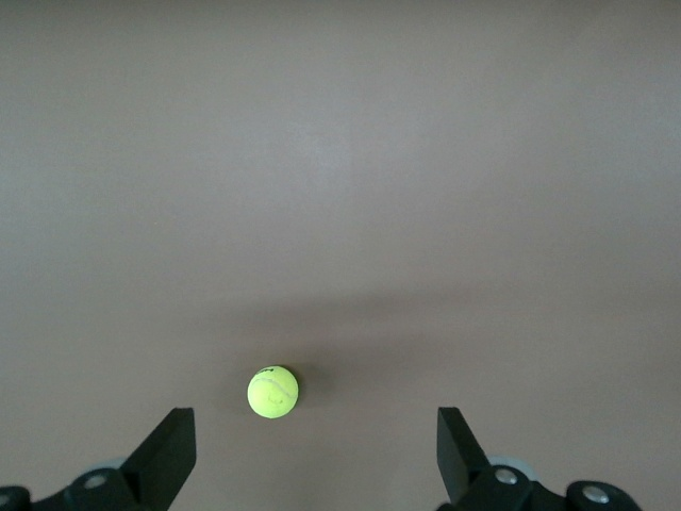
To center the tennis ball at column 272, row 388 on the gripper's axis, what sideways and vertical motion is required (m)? 0.082 m to the left, 0.136 m down
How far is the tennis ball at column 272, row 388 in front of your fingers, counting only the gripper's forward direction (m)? 0.359 m
